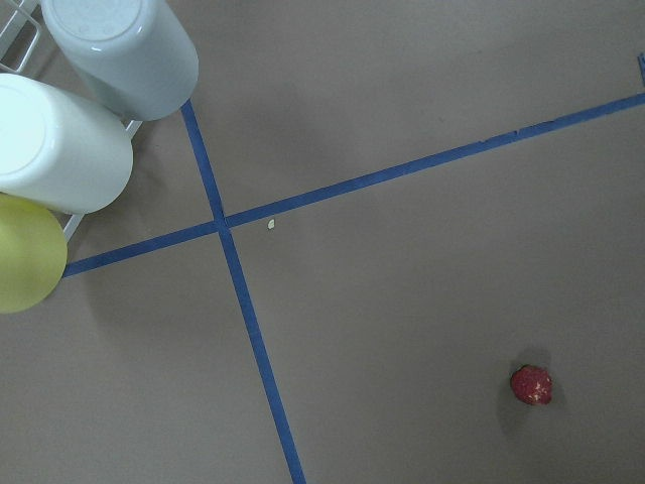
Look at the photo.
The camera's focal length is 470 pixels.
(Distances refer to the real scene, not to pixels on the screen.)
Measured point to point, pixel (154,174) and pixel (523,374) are 0.35 meters apart.
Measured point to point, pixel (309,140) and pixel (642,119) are 0.30 meters apart.
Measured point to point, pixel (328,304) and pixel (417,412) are 0.12 meters apart.
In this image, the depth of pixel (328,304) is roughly 0.39 meters.
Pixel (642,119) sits 0.42 meters from the camera.
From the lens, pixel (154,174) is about 0.39 meters away.
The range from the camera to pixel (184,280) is 0.39 meters.
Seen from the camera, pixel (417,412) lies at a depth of 0.39 meters.
